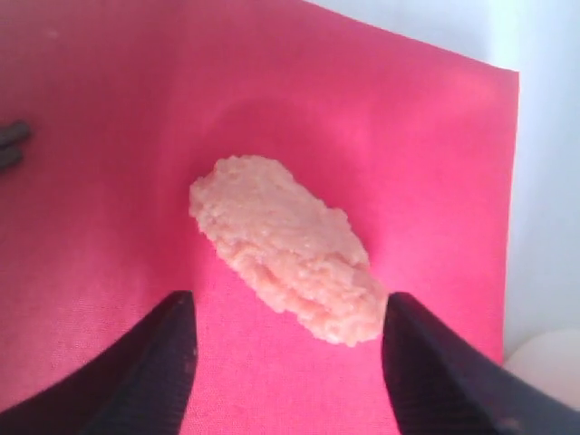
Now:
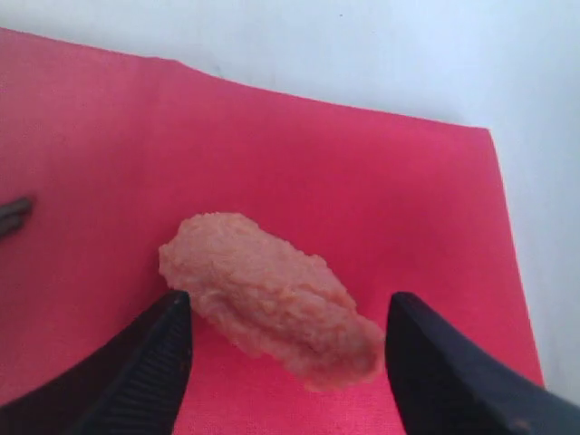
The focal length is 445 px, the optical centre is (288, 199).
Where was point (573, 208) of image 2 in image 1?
[557, 150]
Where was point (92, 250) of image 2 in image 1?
[111, 187]
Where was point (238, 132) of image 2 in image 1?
[267, 53]
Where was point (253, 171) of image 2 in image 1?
[280, 103]
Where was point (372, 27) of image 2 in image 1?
out of view
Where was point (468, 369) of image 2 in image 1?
on the gripper
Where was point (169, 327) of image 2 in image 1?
on the gripper
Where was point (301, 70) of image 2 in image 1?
out of view
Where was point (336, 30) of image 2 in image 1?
out of view
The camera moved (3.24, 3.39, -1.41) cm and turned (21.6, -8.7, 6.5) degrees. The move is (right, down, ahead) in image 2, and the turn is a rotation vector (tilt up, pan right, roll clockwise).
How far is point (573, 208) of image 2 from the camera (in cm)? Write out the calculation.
In image 1: (557, 150)
Lens distortion: small
Corrected for the turn = (557, 150) rotated by (-21.6, 8.7, -6.5) degrees = (667, 286)
Shift in x = 667 - 573 = 94 px
Pixels from centre = 667 - 288 = 379 px
Depth = (focal length * move right - pixels from centre * move ahead) / shift = (445 * 3.24 - 379 * (-1.41)) / 94 = (1441.8 - (-534.39)) / 94 = 1976.19 / 94 = 21.0 cm
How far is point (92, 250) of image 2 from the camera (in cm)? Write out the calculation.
In image 1: (111, 187)
Lens distortion: small
Corrected for the turn = (111, 187) rotated by (-21.6, 8.7, -6.5) degrees = (186, 375)
Shift in y = 375 - 250 = 125 px
Pixels from centre = 375 - 199 = 176 px
Depth = (focal length * move down - pixels from centre * move ahead) / shift = (445 * 3.39 - 176 * (-1.41)) / 125 = (1508.55 - (-248.16)) / 125 = 1756.71 / 125 = 14.1 cm
